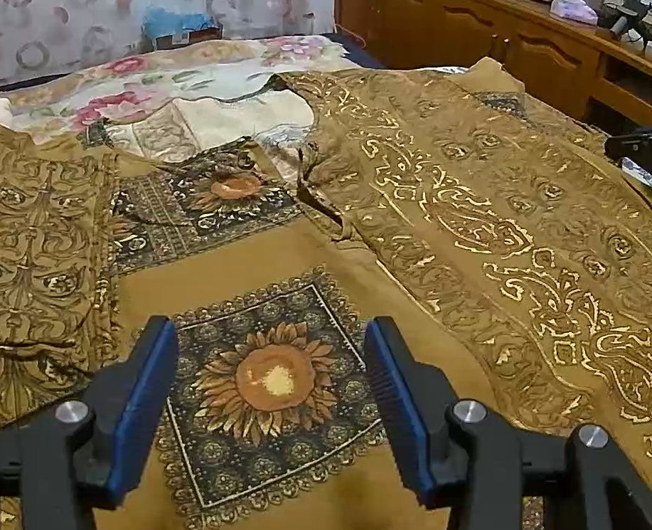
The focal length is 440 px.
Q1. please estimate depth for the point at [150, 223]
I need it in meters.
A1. Close to 0.243 meters.

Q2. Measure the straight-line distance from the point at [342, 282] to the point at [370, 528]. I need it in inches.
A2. It's about 4.8 inches.

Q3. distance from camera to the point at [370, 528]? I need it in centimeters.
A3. 13.7 centimeters or so.

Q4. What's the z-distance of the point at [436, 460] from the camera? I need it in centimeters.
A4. That's 7.3 centimeters.

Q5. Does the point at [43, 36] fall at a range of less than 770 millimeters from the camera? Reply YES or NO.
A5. NO

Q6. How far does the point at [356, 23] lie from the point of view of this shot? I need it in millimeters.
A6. Its depth is about 1969 millimeters.

